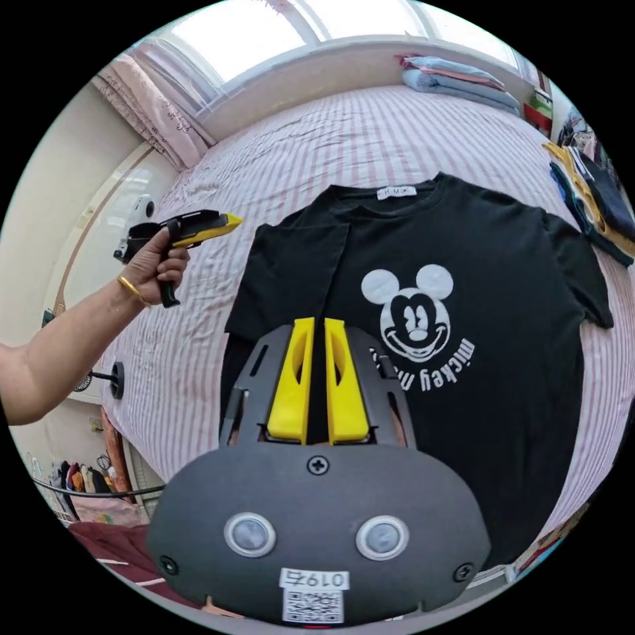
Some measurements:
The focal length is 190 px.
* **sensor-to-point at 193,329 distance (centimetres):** 35.8
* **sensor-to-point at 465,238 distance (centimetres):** 19.6
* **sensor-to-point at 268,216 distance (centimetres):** 37.3
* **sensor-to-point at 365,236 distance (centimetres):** 25.1
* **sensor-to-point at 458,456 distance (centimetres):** 13.8
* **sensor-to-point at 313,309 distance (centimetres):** 25.0
